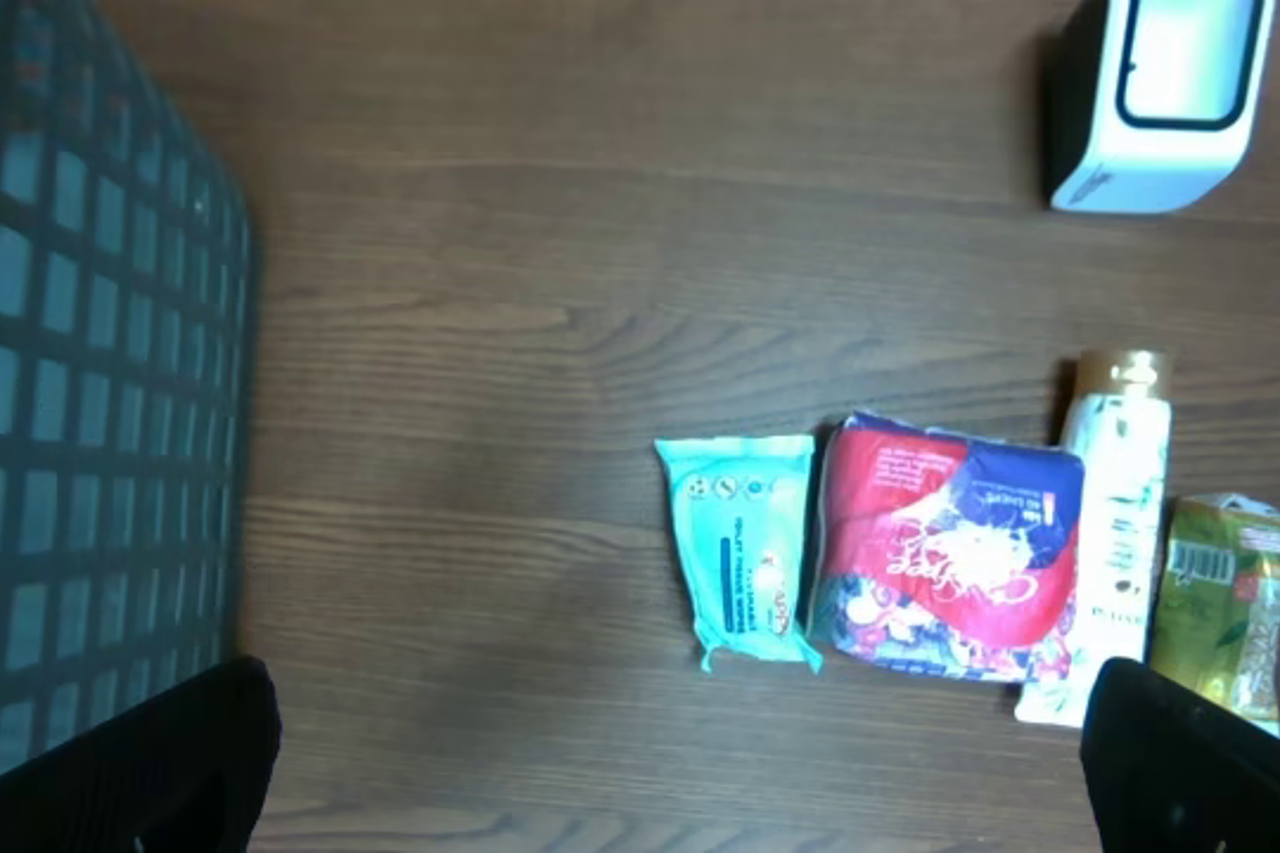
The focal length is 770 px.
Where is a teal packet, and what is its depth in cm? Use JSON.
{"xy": [740, 477], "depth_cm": 42.1}
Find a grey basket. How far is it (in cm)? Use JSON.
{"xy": [81, 249], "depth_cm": 26.2}
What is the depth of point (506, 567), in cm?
43.5
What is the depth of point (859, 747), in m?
0.43
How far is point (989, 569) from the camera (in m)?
0.39
